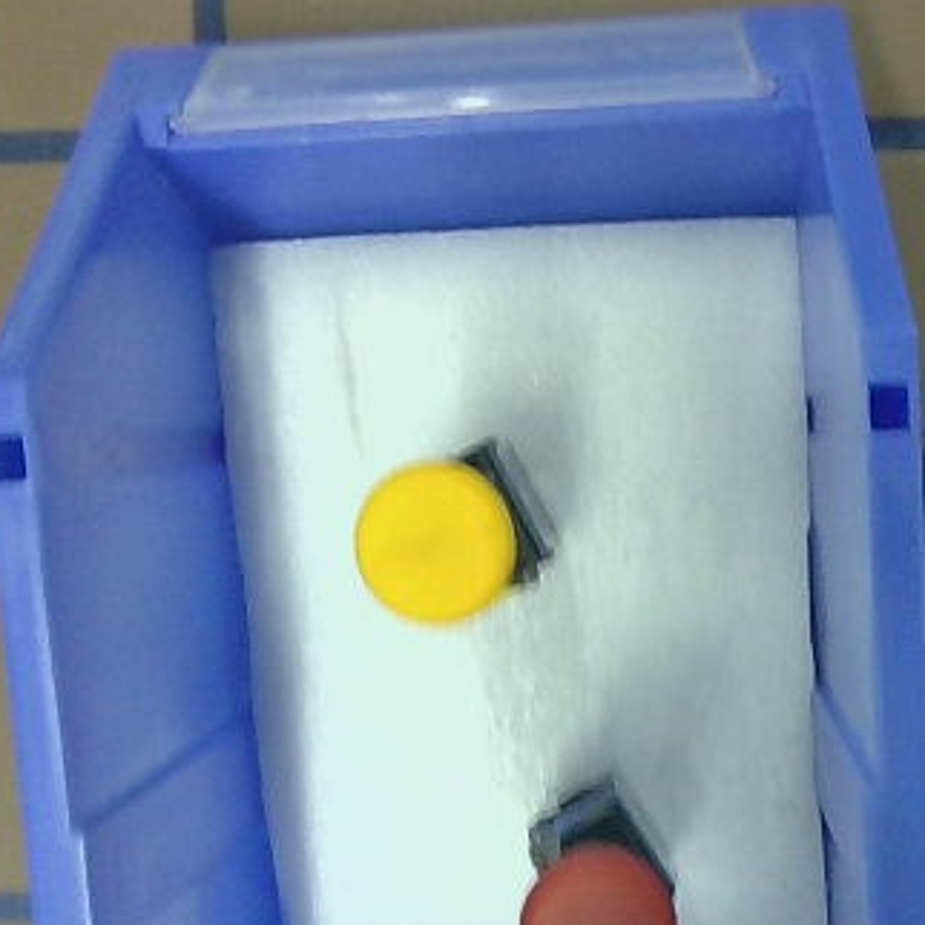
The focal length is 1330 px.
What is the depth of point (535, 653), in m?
0.354
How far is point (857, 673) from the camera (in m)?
0.294
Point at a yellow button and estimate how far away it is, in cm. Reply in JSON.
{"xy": [435, 532], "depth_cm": 32.8}
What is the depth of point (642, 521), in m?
0.354
